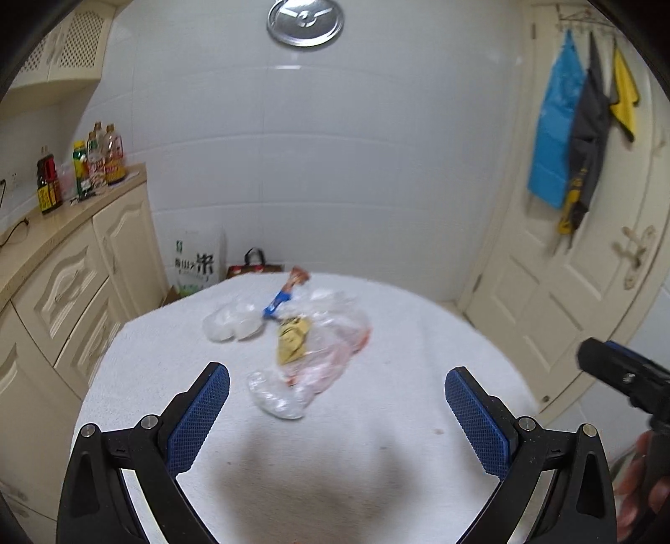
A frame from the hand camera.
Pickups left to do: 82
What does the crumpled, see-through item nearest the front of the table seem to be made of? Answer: Clear plastic
Depth reading at the fluffy white tablecloth at 398,335? Reply in plain English. Answer: 366 millimeters, roughly.
Is the spot at pixel 338,73 nearer to the point the photo was taken from than the spot at pixel 457,454? Reply YES or NO. Answer: NO.
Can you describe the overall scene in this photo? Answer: A kitchen with pale tiled walls and cream cabinets is seen from behind a gripper with two dark jaws. A round table with a white covering stands in the middle, with crumpled plastic bags and wrappers on it. Bottles sit on the counter to the left, and aprons or cloths hang on a white door to the right.
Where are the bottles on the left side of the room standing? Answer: On the counter
Can you tell how far the spot at pixel 137,314 is from the camera? Reply in plain English. Answer: About 717 millimeters from the camera.
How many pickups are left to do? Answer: 82 pickups
The spot at pixel 368,77 and the fluffy white tablecloth at 398,335: distance? Reply in plain English. Answer: Somewhere around 940 millimeters.
